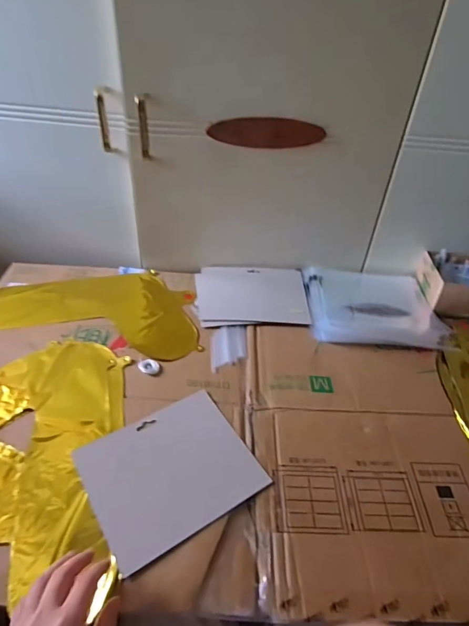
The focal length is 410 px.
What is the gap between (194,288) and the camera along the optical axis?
0.805 meters

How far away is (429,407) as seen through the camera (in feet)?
2.043

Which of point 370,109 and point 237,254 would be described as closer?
point 370,109

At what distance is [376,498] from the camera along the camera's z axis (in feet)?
1.682

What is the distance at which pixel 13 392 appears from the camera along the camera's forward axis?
58.6cm

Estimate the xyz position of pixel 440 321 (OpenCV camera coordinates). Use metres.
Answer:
(0.386, 0.016, 0.769)

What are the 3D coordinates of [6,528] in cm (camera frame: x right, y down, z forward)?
(-25.2, 23.8, 45.4)

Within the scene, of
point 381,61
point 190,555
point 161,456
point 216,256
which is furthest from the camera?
point 216,256

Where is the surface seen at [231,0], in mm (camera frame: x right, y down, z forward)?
(-5, -477, 627)

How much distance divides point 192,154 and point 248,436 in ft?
1.566

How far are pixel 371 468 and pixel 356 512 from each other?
0.066 meters

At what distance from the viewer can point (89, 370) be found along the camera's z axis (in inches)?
24.72

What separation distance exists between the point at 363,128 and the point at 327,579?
672mm

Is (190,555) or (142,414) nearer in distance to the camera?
(190,555)

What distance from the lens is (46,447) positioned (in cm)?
52.8

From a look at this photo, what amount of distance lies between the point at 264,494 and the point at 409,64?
66.5cm

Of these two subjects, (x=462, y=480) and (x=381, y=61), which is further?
(x=381, y=61)

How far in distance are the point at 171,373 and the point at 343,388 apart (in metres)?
0.266

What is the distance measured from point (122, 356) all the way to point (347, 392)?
1.169 ft

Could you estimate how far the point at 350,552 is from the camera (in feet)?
1.526

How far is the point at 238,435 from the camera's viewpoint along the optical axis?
0.559m

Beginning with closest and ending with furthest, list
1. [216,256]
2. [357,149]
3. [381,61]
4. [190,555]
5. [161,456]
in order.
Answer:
[190,555] → [161,456] → [381,61] → [357,149] → [216,256]

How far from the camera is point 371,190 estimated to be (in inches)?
30.41
